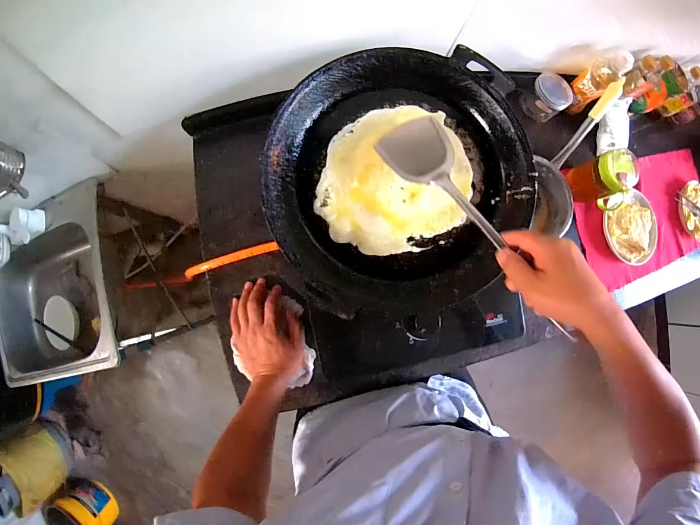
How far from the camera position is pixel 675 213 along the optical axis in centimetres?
64.5

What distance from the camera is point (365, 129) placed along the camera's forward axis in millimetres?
490

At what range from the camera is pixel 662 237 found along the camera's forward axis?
2.134 ft

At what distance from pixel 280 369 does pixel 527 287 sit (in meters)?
0.382

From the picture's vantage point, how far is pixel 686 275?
64.1cm

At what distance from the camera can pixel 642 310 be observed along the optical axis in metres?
1.361

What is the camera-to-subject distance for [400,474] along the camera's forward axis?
0.289 metres

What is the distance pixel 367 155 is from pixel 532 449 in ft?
1.380

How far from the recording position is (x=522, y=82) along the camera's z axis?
2.122ft

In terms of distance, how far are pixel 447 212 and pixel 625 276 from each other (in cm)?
50.0

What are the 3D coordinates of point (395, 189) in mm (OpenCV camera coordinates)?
(60, -99, 485)

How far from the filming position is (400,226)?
47.8cm

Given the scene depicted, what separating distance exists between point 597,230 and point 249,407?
2.430 ft

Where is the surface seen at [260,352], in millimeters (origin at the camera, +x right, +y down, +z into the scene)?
(-147, 140, 563)

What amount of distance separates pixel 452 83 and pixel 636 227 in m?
0.521

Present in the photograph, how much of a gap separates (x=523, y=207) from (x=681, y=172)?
26.54 inches

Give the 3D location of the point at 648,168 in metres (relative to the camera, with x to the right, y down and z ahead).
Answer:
(0.727, -0.247, 0.663)

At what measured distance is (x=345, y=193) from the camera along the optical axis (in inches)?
19.03
